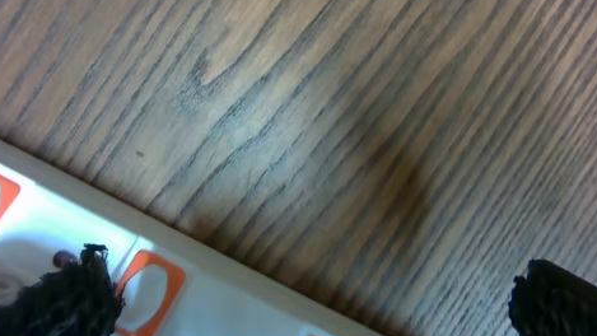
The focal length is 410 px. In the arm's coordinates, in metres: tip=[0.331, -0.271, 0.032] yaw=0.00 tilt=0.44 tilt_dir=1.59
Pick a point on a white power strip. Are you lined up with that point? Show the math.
White power strip: pixel (4, 204)
Spot straight below the gripper: (326, 235)
Offset right in the picture ≈ -0.090 m
Offset up in the picture ≈ 0.013 m
Picture right, in the arm's axes = (cos(yaw), sin(yaw)) = (cos(0.00), sin(0.00)) = (1.000, 0.000)
Picture up, in the arm's axes = (-sin(yaw), cos(yaw)) = (0.000, 1.000)
Move = offset right × picture right + offset up × picture up = -0.090 × (1.000, 0.000) + 0.013 × (0.000, 1.000) = (-0.090, 0.013) m
Goal = tip + move = (0.331, -0.271) + (-0.090, 0.013) = (0.241, -0.258) m
Length of the move = √((-0.090)² + 0.013²) = 0.091 m
Lined up (within 0.02 m)? 0.091 ≥ 0.02, so no
